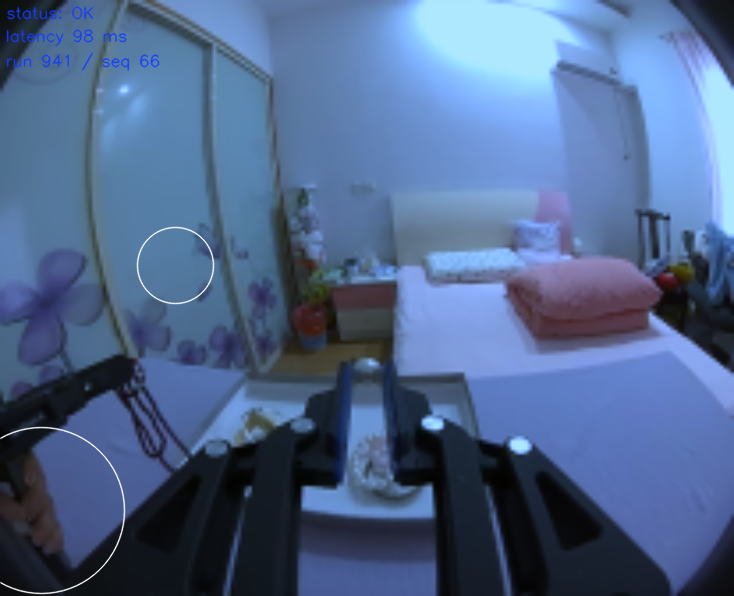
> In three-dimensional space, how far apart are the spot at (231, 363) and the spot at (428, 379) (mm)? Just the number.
1445
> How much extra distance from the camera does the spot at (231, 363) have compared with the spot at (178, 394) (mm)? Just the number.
1081
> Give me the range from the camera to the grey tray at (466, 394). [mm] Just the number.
316
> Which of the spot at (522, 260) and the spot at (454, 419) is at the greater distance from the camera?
spot at (522, 260)
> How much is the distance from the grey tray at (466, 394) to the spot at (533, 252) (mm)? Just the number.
1878
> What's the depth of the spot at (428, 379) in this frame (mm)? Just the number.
363
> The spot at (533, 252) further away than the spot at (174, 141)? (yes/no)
yes
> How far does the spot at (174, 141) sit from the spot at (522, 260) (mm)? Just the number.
2206
